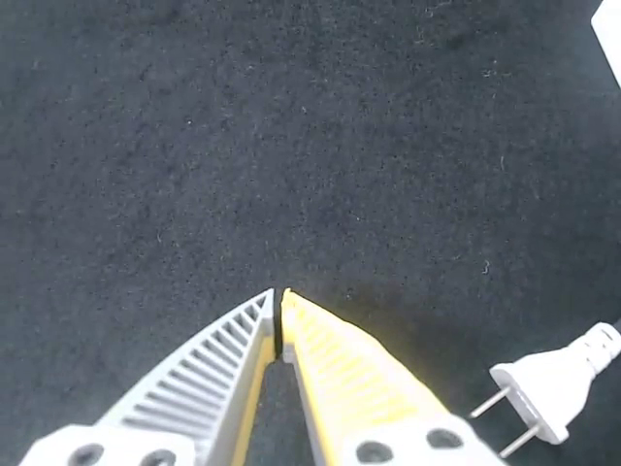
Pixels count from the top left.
The surface at (128,168) appears at a camera distance of 173 millimetres.
Of the surface at (478,296) and the surface at (48,200), the one nearer the lens is the surface at (478,296).
The distance of the surface at (114,48) from the surface at (440,68) is about 135 millimetres.
Looking at the surface at (52,42) and the surface at (433,225), what sits nearer the lens is the surface at (433,225).
The photo places the surface at (440,68) at a depth of 170 millimetres.
